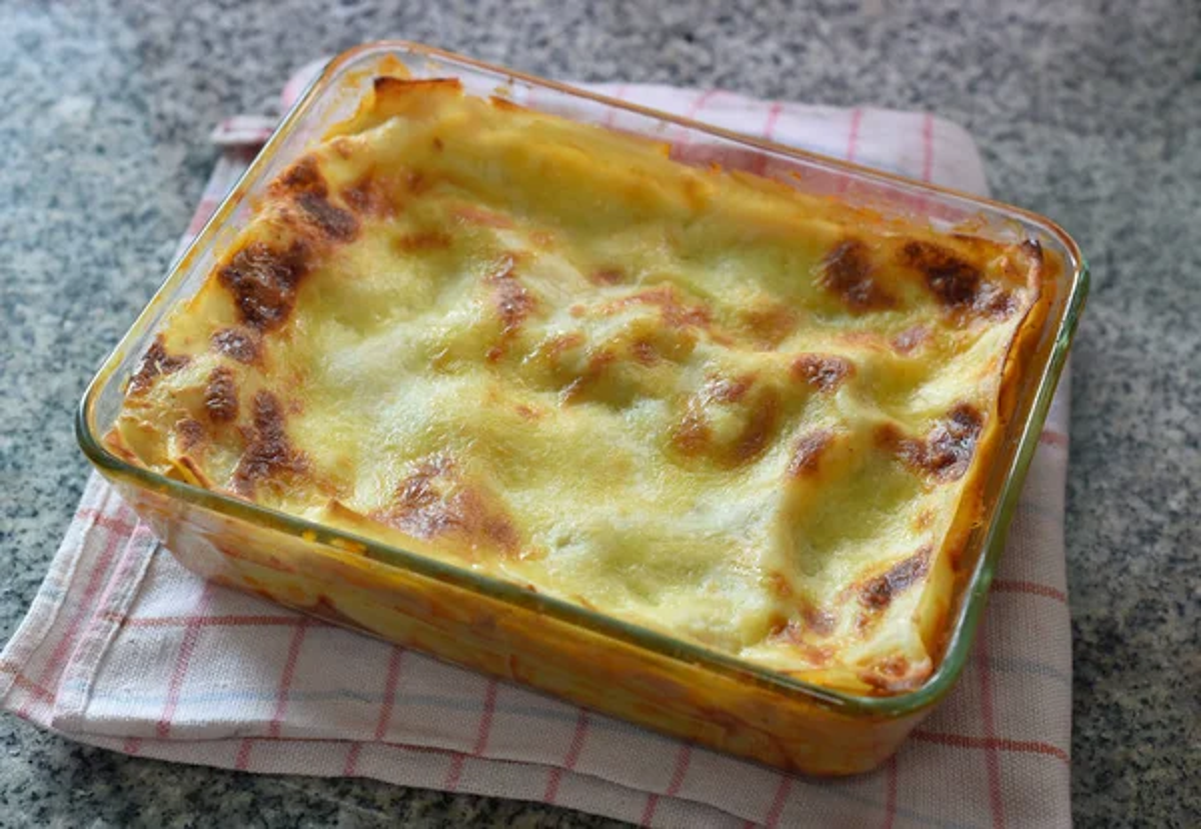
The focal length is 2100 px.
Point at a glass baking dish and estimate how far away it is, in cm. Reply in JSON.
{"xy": [541, 619], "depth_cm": 53.9}
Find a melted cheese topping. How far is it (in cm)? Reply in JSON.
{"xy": [607, 383], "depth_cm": 62.2}
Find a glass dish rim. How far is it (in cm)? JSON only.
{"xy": [571, 609], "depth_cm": 53.0}
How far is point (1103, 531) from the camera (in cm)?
65.2
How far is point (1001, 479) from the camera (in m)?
0.576
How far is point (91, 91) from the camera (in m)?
0.797
